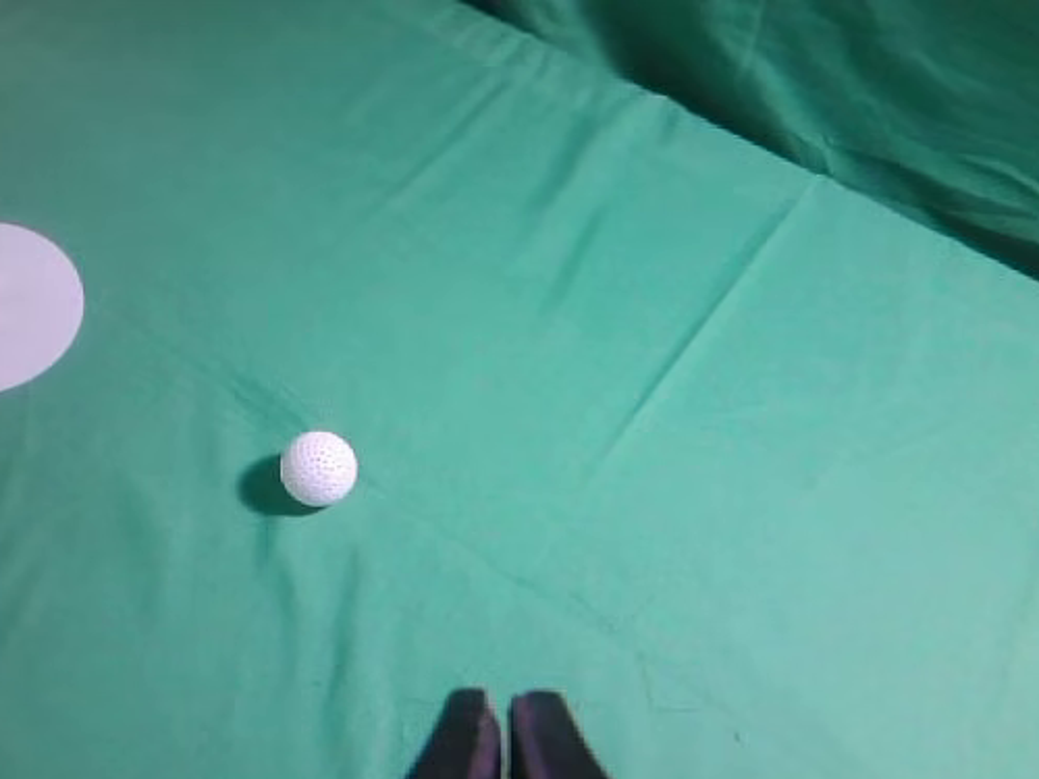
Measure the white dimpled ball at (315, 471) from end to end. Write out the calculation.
Actual span ~ 4.1 cm
Edge pixels: (292, 495), (346, 441)
Span in the image = sqrt((346 - 292)**2 + (495 - 441)**2) = 76 px
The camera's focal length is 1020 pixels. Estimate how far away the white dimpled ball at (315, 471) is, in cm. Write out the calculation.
Distance = focal length * actual span / span in the image = 1020 * 4.1 / 76 = 55.0 cm
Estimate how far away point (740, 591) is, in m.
0.544
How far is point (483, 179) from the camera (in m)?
0.691
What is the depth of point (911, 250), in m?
0.664
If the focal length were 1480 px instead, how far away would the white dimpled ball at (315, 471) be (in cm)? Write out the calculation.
Distance = focal length * actual span / span in the image = 1480 * 4.1 / 76 = 79.8 cm
